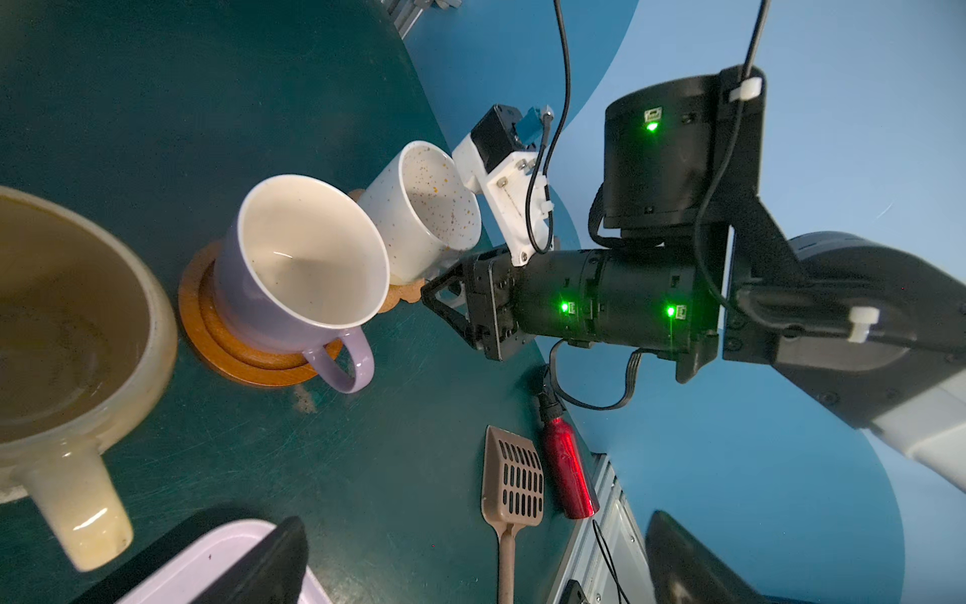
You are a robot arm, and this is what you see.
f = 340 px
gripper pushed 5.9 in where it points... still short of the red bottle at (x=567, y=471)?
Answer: yes
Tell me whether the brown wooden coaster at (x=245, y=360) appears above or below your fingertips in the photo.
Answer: above
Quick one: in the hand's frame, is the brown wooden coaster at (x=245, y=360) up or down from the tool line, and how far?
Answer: down by 1.2 in
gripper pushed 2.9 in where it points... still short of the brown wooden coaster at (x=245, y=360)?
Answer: yes
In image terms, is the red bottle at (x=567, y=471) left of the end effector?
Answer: no
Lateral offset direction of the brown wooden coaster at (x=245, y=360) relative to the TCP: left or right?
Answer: left
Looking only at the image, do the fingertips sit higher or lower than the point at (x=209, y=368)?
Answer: lower
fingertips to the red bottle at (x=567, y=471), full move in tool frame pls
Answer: right by 4.7 in / down by 10.0 in / forward by 9.8 in
